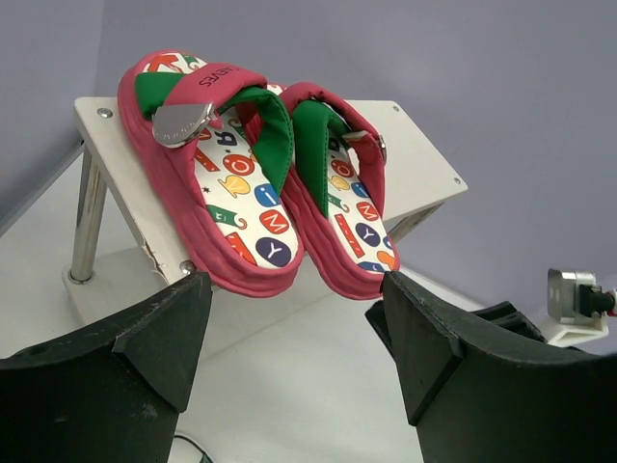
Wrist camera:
> Grasp planning: width of the flip-flop at (x=217, y=183)? Answer in cm. Answer in JSON.
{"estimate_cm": 11.3}
